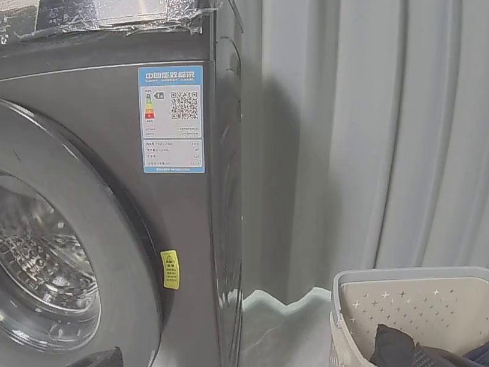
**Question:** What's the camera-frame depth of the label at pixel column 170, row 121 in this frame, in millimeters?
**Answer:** About 305 mm

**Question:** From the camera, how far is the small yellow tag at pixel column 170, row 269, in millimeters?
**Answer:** About 363 mm

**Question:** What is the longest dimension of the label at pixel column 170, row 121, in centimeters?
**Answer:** About 10.9 cm

